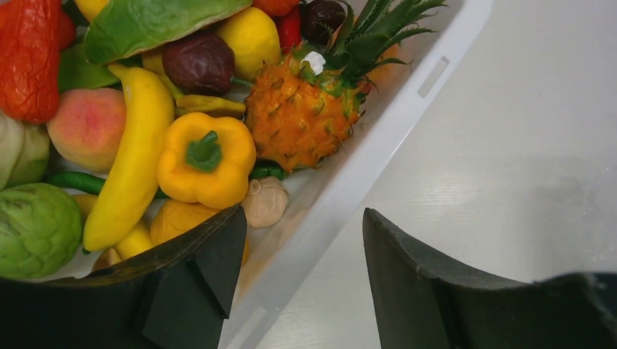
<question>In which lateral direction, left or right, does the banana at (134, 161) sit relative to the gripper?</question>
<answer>Left.</answer>
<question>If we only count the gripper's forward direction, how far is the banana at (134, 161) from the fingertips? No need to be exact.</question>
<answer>8 centimeters.</answer>
